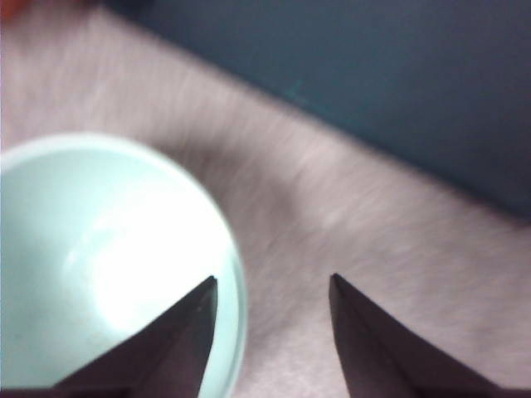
The lateral correction needed for the bowl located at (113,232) is to the left.
The remaining forward travel before the fingers are even with the bowl is 6 cm.
